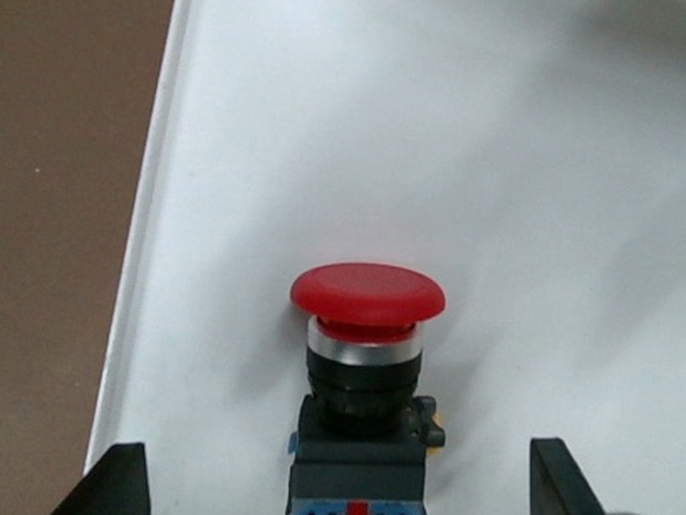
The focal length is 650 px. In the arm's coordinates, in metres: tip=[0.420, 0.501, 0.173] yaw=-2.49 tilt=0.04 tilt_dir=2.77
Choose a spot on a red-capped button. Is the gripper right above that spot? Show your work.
Red-capped button: pixel (363, 426)
Spot straight below the gripper: (338, 451)
Error right in the picture ~ 0.006 m
Error up in the picture ~ 0.009 m
Picture right, in the arm's axes = (cos(yaw), sin(yaw)) = (cos(-2.49), sin(-2.49)) = (-0.795, -0.606)
Picture up, in the arm's axes = (-sin(yaw), cos(yaw)) = (0.606, -0.795)
Move = error right * picture right + error up * picture up = 0.006 * (-0.795, -0.606) + 0.009 * (0.606, -0.795) = (0.001, -0.011) m
New position = tip + move = (0.420, 0.501) + (0.001, -0.011) = (0.421, 0.490) m
Distance to move = sqrt(0.001**2 + (-0.011)**2) = 0.011 m
Lined up (within 0.02 m)? 0.011 < 0.02, so yes
